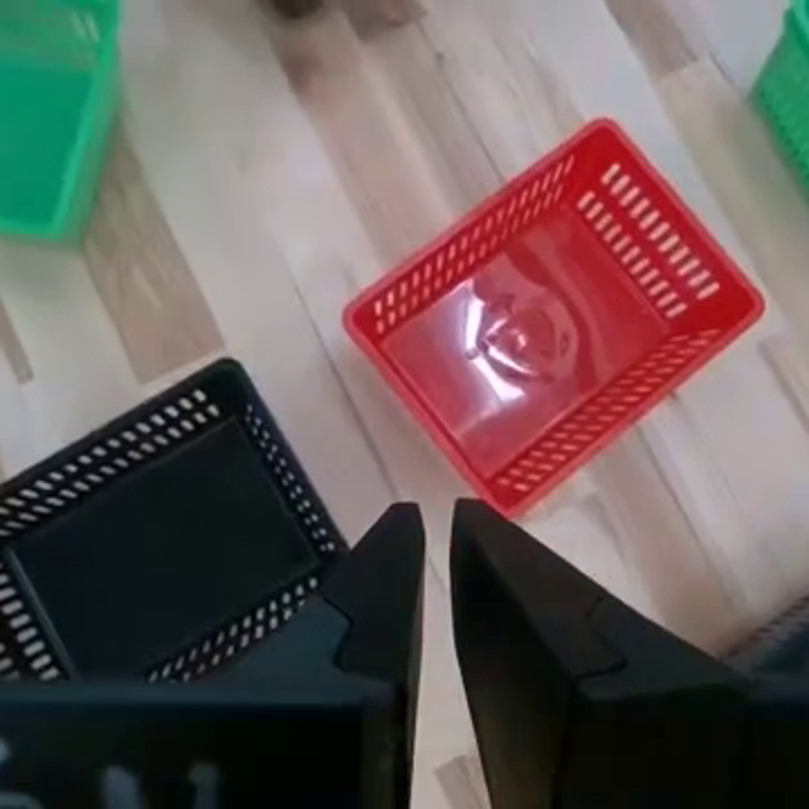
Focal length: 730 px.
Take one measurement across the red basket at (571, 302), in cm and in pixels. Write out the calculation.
Real size: about 15.5 cm
Edge pixels: (421, 421), (683, 205)
Size in the image = sqrt((683 - 421)^2 + (421 - 205)^2) = 340 px
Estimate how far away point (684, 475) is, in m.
0.371
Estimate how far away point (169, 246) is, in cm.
37.1
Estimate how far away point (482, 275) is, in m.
0.373
